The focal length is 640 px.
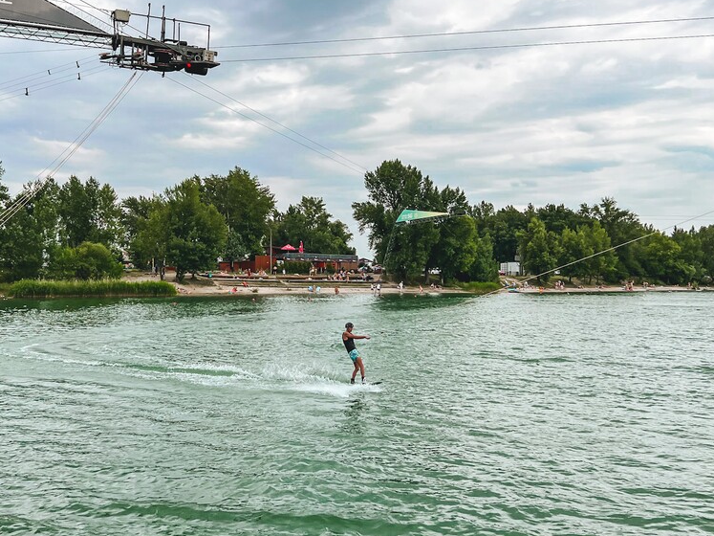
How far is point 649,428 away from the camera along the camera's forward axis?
79.6ft

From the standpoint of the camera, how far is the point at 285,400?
1055 inches

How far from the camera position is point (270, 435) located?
21.2 metres

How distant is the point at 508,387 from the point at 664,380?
902cm

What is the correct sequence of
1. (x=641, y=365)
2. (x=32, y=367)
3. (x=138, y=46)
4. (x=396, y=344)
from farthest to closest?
(x=396, y=344) > (x=641, y=365) > (x=32, y=367) > (x=138, y=46)

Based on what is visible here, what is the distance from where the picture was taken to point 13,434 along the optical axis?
2067 centimetres

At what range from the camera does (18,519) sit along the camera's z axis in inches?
544

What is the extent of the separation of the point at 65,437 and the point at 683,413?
23119mm

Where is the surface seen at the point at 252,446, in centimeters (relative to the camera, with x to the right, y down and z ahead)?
(-327, 548, 1991)

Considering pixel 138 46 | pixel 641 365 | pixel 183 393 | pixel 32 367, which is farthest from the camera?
pixel 641 365

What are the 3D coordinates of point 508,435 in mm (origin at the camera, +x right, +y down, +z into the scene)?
(4934, 5530, 22619)

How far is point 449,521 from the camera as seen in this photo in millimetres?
14886

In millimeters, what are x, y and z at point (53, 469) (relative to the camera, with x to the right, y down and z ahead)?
(-8379, 5539, 17151)

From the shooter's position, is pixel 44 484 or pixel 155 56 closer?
pixel 44 484

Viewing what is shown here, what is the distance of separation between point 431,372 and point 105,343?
2199 cm

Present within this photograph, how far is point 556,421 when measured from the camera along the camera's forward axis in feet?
81.3

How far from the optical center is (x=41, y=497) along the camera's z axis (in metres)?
15.1

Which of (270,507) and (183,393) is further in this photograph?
(183,393)

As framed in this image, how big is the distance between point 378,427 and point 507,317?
184 ft

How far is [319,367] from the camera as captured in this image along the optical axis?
35211mm

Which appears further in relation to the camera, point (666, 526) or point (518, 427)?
point (518, 427)

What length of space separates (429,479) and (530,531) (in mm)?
3650

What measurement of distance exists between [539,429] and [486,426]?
174 centimetres
